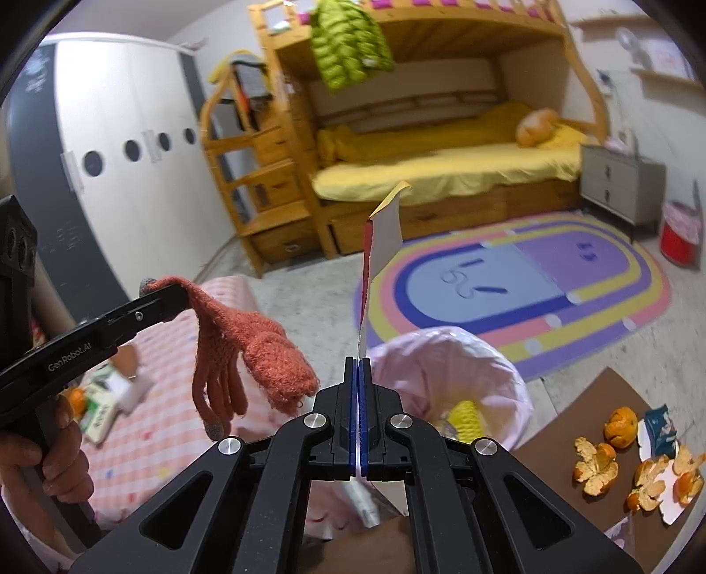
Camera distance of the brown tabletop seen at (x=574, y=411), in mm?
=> 236 millimeters
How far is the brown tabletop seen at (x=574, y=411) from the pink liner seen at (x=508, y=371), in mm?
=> 124 millimeters
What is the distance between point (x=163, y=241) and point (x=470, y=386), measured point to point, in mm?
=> 1846 millimeters
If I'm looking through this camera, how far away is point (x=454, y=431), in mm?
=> 414 millimeters
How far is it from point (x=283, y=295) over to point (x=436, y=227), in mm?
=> 827 millimeters
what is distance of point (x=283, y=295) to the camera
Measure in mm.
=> 1263 millimeters
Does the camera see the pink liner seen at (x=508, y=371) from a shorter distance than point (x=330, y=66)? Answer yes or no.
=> yes
